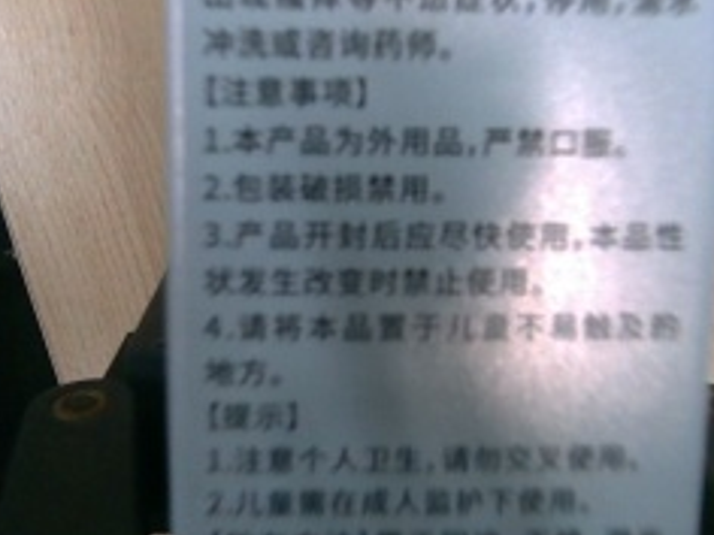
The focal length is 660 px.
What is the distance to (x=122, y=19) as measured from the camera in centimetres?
12.2

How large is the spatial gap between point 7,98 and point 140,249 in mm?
39

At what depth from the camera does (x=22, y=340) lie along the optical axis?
6.72 inches

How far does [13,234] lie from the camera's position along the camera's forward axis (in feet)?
0.413

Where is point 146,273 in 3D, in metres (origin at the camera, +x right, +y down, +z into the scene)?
(-0.042, 0.001, 0.129)

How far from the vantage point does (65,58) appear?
12.2 centimetres

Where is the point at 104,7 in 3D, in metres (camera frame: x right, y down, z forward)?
(-0.049, -0.050, 0.122)

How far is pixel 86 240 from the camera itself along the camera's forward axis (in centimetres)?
12.7

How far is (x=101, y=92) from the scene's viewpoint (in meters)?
0.124

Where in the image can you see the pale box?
[449, 228]

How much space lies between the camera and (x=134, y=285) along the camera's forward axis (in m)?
0.129

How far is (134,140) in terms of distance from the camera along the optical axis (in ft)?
0.412

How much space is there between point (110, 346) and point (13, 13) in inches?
2.68
